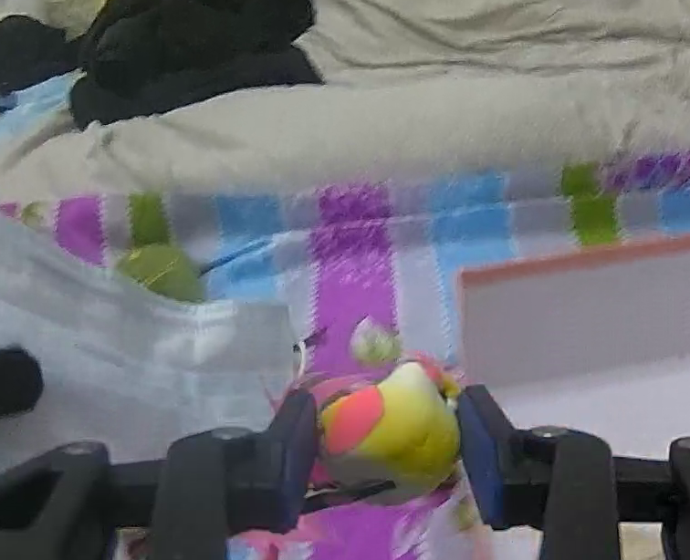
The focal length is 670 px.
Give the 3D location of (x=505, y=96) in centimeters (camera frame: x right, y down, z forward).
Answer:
(18.2, -20.9, 73.9)

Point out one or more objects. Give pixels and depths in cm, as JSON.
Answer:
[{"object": "small yellow-and-pink plush bird", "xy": [388, 422], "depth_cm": 13.3}, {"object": "open salmon-pink box", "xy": [646, 258], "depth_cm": 44.8}, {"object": "striped bedsheet", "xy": [372, 217], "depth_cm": 69.8}]

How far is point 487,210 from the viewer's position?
664mm

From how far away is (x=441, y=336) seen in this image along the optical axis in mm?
576

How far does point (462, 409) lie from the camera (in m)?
0.130

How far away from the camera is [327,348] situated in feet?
1.930

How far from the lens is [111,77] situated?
105.3 centimetres

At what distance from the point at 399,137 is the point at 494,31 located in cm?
37.3

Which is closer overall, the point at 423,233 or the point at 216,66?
the point at 423,233

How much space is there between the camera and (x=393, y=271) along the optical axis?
658 mm

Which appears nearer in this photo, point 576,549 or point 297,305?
point 576,549

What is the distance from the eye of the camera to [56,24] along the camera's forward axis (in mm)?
1859

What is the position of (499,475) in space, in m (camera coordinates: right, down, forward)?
(0.022, 0.029, 0.094)

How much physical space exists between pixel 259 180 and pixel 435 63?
15.39 inches

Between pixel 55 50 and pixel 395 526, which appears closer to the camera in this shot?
pixel 395 526

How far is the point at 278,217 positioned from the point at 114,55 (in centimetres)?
54.7

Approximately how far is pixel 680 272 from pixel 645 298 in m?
0.033

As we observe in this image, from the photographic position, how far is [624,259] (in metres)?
0.450
